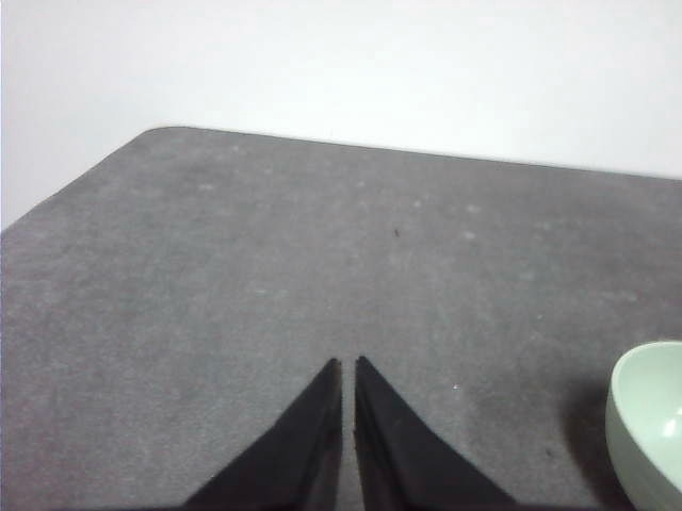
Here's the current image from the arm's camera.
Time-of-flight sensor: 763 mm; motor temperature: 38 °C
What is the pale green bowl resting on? The pale green bowl is on the dark grey surface.
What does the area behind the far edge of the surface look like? It is a plain white or very pale background.
Say the depth of the table at (161, 132). Measured from the camera, the table at (161, 132) is 68.1 cm away.
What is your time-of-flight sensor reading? The time-of-flight sensor reads 763 mm.
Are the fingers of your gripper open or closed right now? The gripper looks closed or nearly closed, with only a thin gap between its fingers.
Please tell me the depth of the green bowl at (650, 427) as seen from the camera. From the viewpoint of this photo, the green bowl at (650, 427) is 28.3 cm away.
